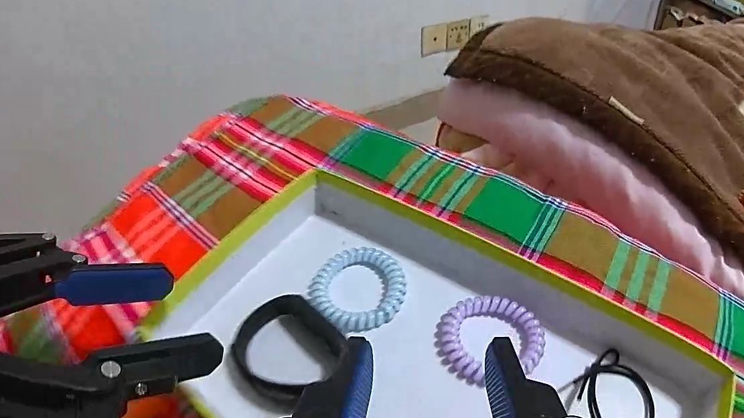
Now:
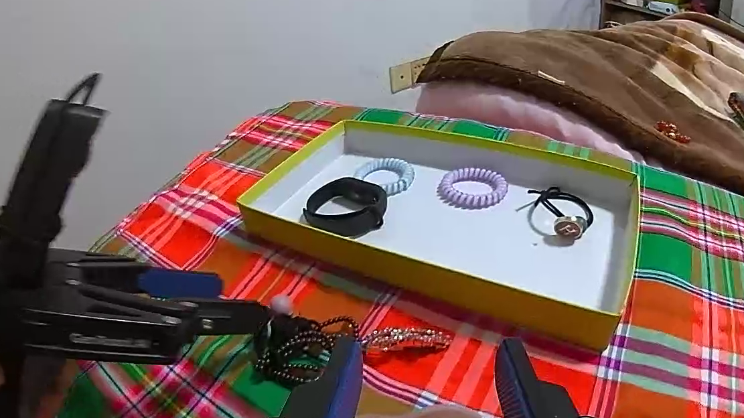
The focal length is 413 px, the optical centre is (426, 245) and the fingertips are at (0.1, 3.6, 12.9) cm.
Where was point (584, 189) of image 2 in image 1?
[650, 361]
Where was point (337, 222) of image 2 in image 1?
[276, 397]
